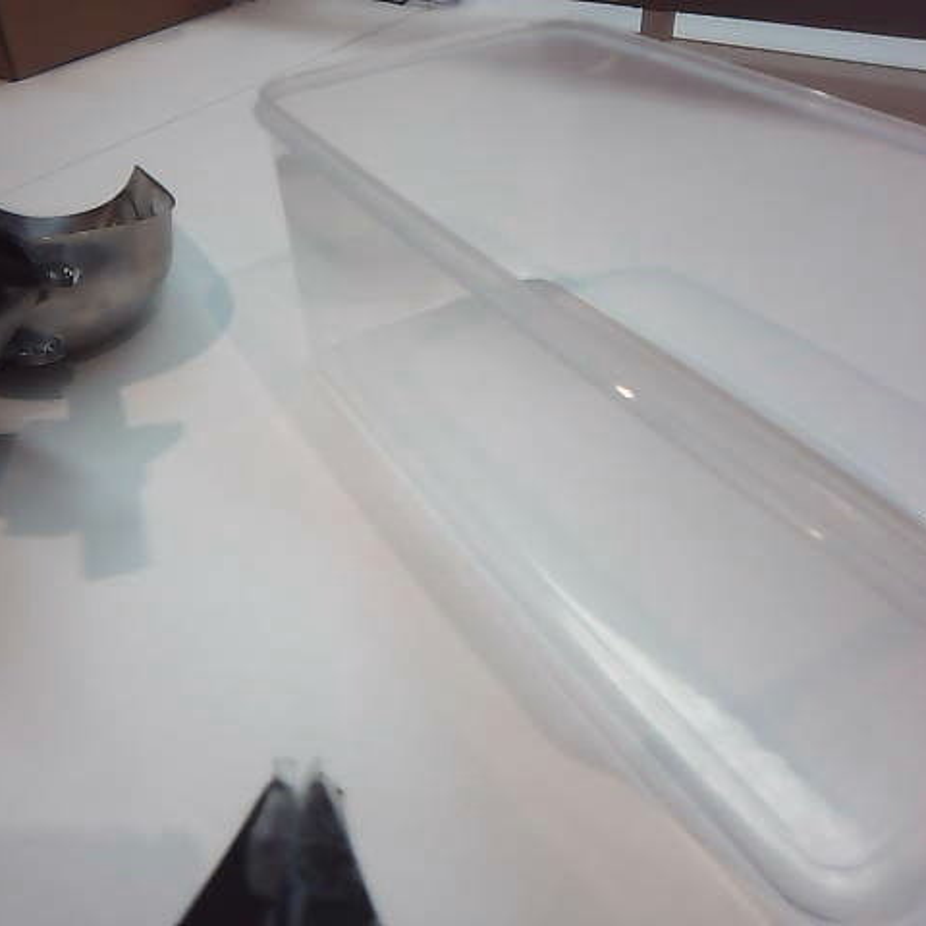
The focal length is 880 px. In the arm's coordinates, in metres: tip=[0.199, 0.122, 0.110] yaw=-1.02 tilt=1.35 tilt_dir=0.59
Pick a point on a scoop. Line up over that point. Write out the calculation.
Scoop: pixel (103, 269)
Where the gripper would land: below the picture
Error right in the picture ~ -0.101 m
Error up in the picture ~ 0.251 m
Picture right, in the arm's axes = (cos(yaw), sin(yaw)) = (cos(-1.02), sin(-1.02)) = (0.523, -0.852)
Picture up, in the arm's axes = (-sin(yaw), cos(yaw)) = (0.852, 0.523)
Move = error right * picture right + error up * picture up = -0.101 * (0.523, -0.852) + 0.251 * (0.852, 0.523) = (0.161, 0.217) m
Goal = tip + move = (0.199, 0.122) + (0.161, 0.217) = (0.360, 0.339) m
Length of the move = sqrt(0.161**2 + 0.217**2) = 0.270 m
Already lined up (within 0.02 m)? 0.270 >= 0.02, so no
